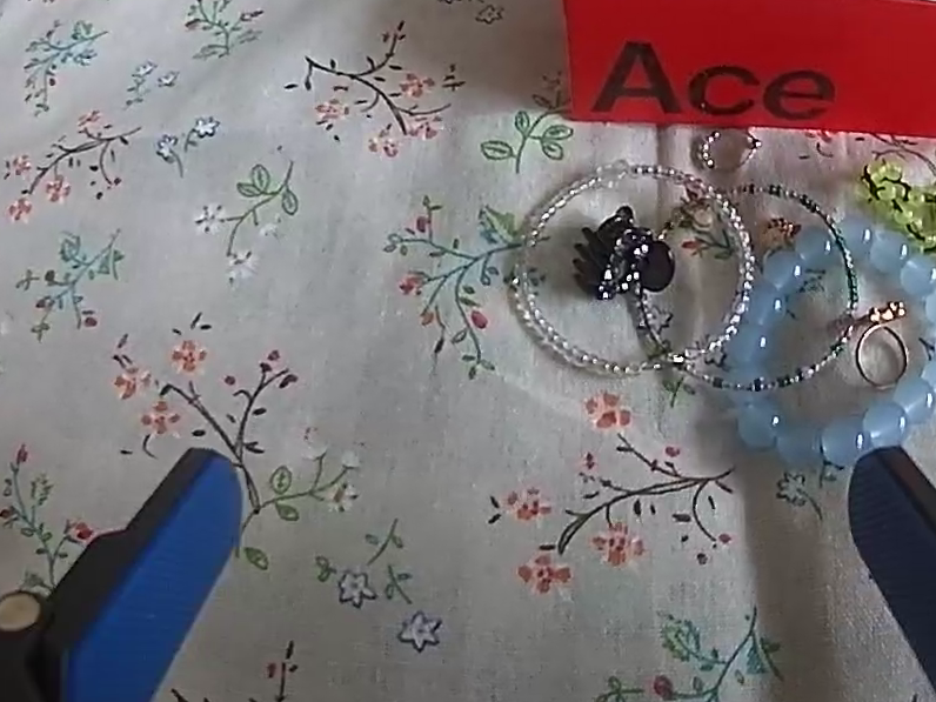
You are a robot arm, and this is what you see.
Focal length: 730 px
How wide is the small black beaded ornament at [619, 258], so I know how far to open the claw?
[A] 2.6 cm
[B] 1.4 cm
A
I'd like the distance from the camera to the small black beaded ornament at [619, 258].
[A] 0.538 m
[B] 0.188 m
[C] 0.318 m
B
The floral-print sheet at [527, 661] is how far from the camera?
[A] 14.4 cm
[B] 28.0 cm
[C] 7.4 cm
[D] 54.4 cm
A
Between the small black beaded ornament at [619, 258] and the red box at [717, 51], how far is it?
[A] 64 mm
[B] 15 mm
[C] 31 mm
A
